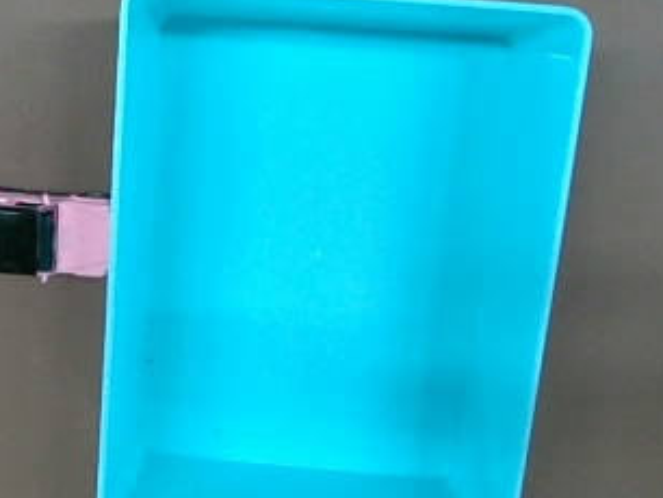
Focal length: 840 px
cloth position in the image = cloth not visible
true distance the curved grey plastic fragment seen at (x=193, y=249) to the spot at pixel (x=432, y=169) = not in the image
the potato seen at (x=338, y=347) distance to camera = not in frame
